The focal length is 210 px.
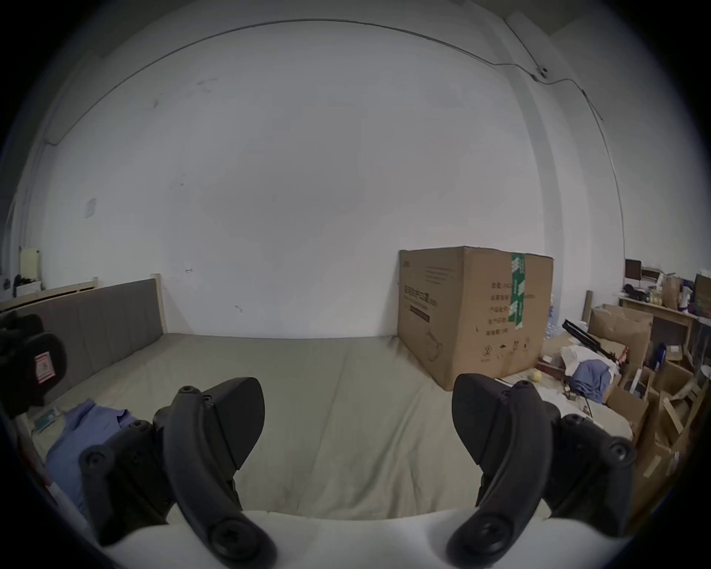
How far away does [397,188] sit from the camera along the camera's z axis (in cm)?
111.6

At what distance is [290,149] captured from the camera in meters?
1.00

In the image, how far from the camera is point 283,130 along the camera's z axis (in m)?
0.98

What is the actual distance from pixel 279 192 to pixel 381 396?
1086mm

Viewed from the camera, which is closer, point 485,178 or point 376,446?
point 376,446

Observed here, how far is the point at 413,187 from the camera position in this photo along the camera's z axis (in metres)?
1.12

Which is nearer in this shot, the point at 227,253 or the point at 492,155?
the point at 227,253

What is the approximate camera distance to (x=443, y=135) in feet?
3.57

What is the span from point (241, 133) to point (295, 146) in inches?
14.73

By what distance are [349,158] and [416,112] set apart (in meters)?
0.60

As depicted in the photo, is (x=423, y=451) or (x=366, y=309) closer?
(x=423, y=451)

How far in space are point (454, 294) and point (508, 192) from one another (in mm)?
1246

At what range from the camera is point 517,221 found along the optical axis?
1254 millimetres

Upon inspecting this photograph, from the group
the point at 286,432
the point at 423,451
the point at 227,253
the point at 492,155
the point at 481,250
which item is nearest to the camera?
the point at 423,451

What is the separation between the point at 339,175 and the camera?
3.496ft

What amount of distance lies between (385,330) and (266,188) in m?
1.06

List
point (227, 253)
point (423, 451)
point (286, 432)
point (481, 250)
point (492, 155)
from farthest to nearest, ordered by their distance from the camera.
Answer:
point (492, 155) → point (227, 253) → point (481, 250) → point (286, 432) → point (423, 451)

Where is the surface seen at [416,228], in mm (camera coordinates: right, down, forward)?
(353, -327, 1165)

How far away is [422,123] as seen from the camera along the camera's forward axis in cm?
106.2

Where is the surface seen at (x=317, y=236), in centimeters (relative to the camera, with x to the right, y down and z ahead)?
(-20.2, -25.8, 109.9)

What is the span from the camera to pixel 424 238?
117.9cm

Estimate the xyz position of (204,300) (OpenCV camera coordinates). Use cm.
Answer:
(-89.3, 9.2, 104.3)

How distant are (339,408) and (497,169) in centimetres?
174.7
